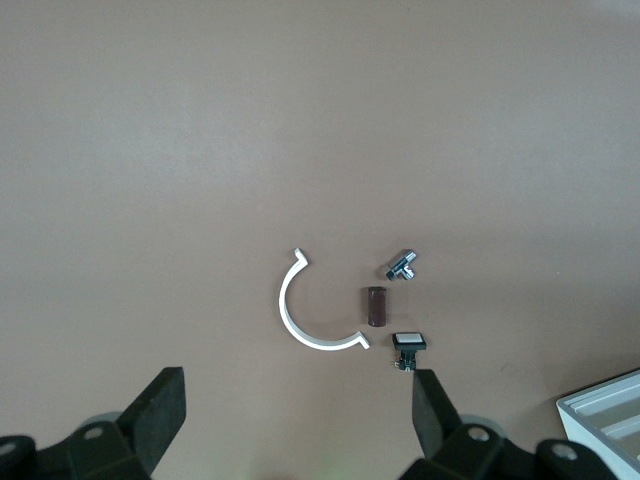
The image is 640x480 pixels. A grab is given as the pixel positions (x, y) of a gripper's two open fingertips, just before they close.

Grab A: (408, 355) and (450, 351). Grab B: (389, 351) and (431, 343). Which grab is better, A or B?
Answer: B

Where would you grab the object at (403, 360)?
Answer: [[388, 350], [429, 343]]

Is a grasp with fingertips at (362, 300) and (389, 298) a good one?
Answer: Yes

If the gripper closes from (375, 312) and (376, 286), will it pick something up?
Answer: No

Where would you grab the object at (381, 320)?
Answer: [[361, 305], [390, 305]]

